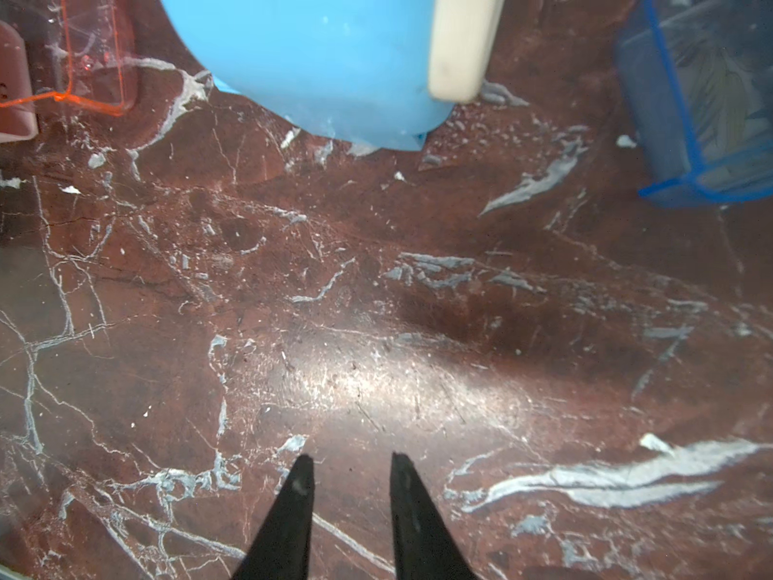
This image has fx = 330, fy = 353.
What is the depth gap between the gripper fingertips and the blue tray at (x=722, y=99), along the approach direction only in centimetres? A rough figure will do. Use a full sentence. Projected onto the approach axis, the distance from the fingertips to the blue tray at (x=722, y=99) comes to 5 cm.
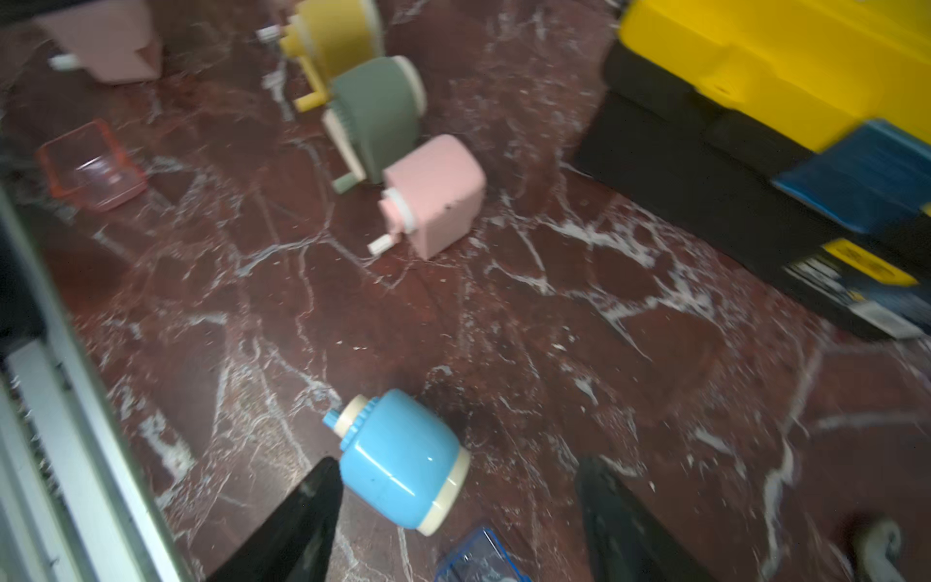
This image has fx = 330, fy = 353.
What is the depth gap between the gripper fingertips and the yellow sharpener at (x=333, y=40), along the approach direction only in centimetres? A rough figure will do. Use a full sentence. Projected onto the approach axis, the distance from the fingertips to the yellow sharpener at (x=333, y=40) comes to 28 cm.
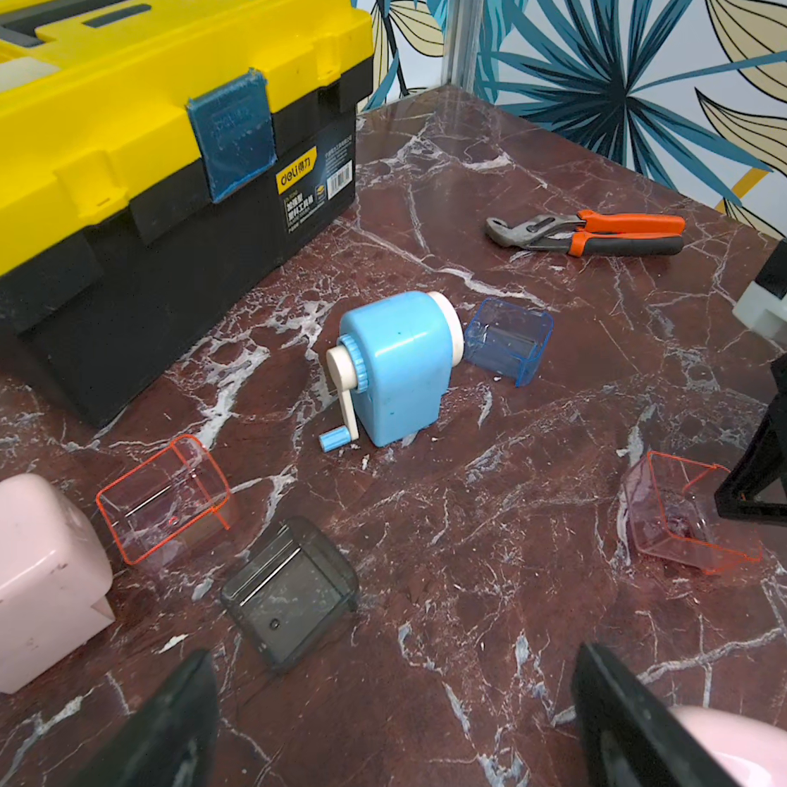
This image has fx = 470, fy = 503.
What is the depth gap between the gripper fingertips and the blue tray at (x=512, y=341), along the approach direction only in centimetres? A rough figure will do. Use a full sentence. Projected onto the approach axis, the distance from the fingertips to the blue tray at (x=512, y=341) comes to 30 cm.
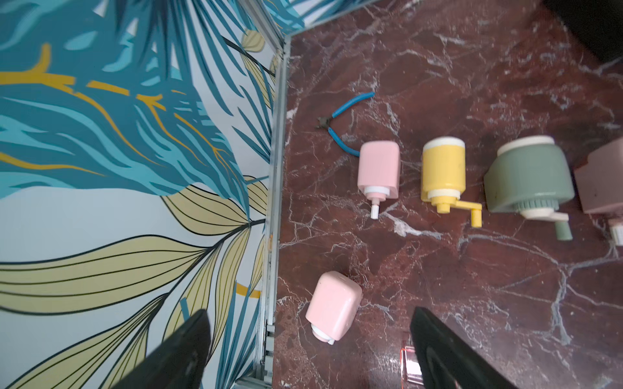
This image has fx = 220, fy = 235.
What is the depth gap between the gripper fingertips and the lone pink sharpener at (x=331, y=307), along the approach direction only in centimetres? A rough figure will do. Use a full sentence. Projected onto the approach axis, the distance from the fingertips to the lone pink sharpener at (x=331, y=307) comes to 13 cm.
